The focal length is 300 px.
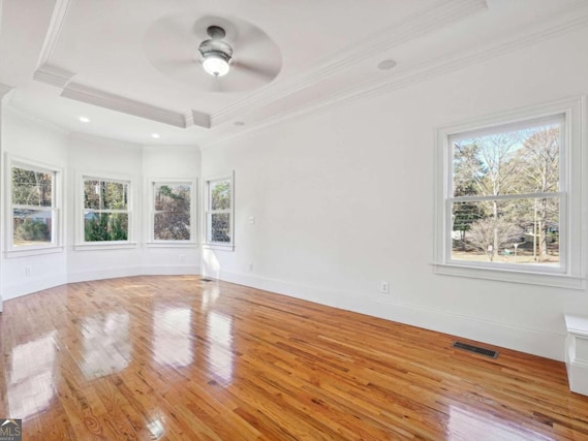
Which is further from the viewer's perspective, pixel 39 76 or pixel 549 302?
pixel 39 76

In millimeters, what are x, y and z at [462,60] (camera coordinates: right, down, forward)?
(1674, -1598, 3007)

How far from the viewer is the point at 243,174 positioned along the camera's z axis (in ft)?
17.6

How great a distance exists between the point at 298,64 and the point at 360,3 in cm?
104

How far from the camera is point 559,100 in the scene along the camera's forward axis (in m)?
2.56

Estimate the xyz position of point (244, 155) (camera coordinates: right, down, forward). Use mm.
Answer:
(-909, -1181, 5360)

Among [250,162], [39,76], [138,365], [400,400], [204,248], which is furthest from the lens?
[204,248]

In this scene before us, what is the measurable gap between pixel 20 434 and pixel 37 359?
106 cm

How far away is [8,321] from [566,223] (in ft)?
18.8

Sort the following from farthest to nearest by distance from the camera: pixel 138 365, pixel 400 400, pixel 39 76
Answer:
pixel 39 76, pixel 138 365, pixel 400 400

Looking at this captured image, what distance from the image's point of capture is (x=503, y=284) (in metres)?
2.83

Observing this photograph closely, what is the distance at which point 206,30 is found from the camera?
112 inches

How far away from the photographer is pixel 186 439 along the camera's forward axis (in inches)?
61.9

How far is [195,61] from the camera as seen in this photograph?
11.0 ft

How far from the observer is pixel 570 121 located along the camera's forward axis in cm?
252

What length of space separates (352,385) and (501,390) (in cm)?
102

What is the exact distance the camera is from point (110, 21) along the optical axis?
264cm

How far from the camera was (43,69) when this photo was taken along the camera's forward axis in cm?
335

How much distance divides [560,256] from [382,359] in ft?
5.82

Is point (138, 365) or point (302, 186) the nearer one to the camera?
point (138, 365)

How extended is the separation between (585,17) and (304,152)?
9.90 ft

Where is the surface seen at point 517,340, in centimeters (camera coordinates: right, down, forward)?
(201, 108, 273)

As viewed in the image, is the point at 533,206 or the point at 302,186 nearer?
the point at 533,206
